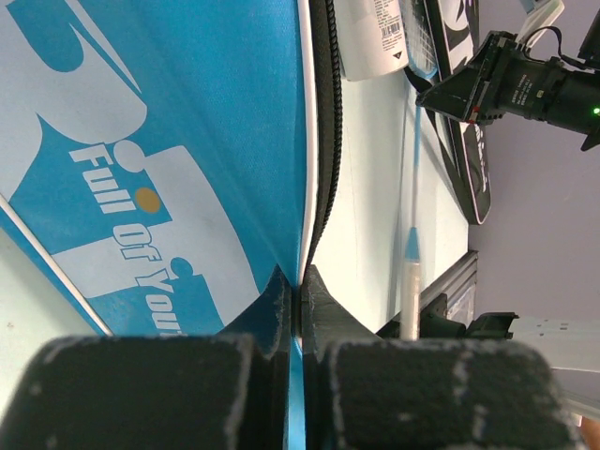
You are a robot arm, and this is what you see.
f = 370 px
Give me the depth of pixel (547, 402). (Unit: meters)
0.031 m.

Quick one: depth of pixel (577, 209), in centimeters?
70.3 cm.

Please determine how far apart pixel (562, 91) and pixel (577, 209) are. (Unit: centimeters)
43.7 cm.

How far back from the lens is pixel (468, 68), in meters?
0.434 m.

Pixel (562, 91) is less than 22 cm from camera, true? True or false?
False.

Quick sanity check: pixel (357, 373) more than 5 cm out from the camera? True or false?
False.

